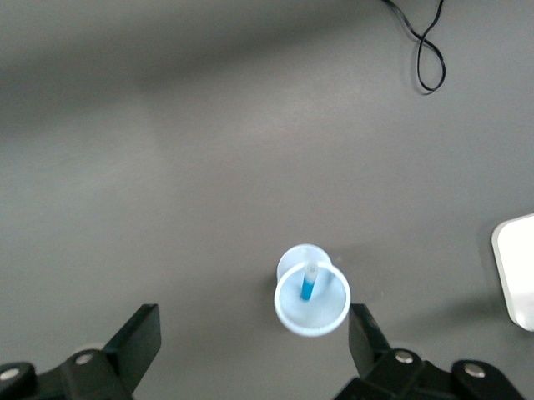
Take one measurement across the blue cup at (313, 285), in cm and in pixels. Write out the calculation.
Actual size ≈ 12.8 cm
Edge pixels: (308, 337), (317, 246)
Size in the image = √((317 − 308)² + (337 − 246)²) = 91 px
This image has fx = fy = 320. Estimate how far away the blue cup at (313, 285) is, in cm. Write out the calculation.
Depth = focal length × actual size ÷ size in the image = 320 × 12.8 ÷ 91 = 45.0 cm
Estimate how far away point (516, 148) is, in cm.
46.7
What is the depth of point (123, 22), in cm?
43.7
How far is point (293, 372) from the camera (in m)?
0.49
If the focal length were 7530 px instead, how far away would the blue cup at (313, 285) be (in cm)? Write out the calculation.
Depth = focal length × actual size ÷ size in the image = 7530 × 12.8 ÷ 91 = 1059.2 cm
